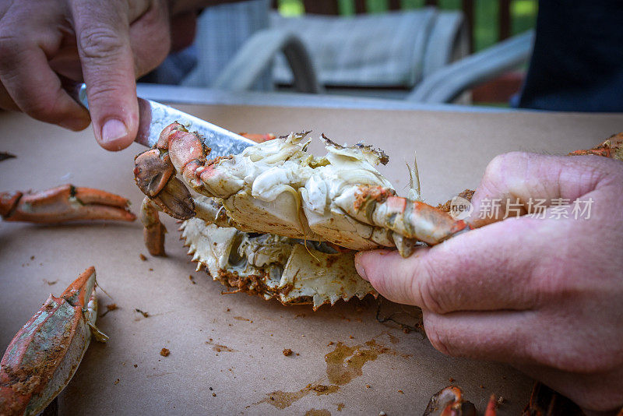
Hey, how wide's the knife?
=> 0.023 metres
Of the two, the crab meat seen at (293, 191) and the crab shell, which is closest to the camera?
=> the crab meat
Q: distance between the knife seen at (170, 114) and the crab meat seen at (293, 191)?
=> 0.109 metres
